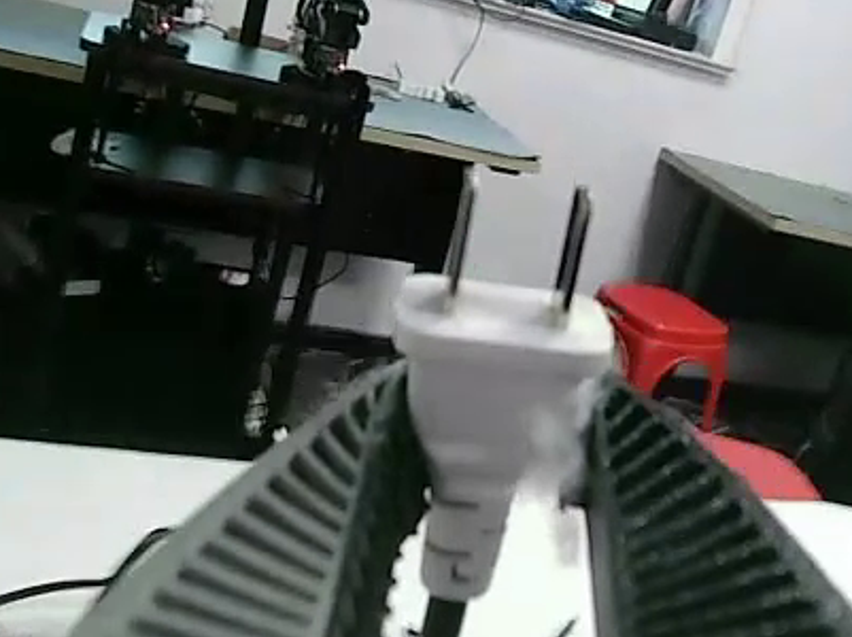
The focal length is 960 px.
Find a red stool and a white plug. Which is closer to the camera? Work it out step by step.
Red stool: at (666, 332), depth ≈ 205.6 cm
White plug: at (500, 355), depth ≈ 11.2 cm
Compare the depths: 11.2 < 205.6
Closer to the camera: white plug
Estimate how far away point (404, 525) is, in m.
0.110
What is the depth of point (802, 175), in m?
2.700
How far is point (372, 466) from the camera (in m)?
0.104
